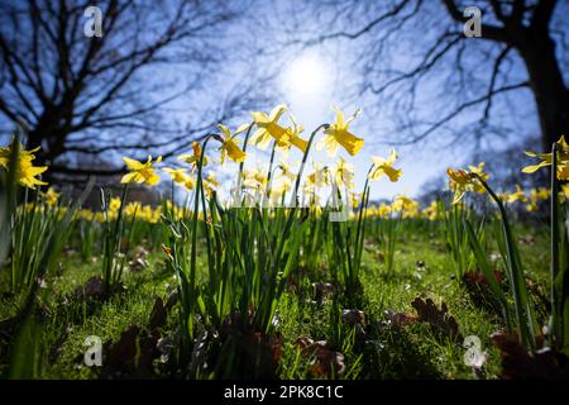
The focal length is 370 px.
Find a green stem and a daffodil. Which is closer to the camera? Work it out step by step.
Green stem: at (555, 249), depth ≈ 37.0 cm
Daffodil: at (340, 136), depth ≈ 45.6 cm
Depths: 37.0 < 45.6
Closer to the camera: green stem
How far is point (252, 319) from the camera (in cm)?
43.8
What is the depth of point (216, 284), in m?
0.434
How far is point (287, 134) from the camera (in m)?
0.450
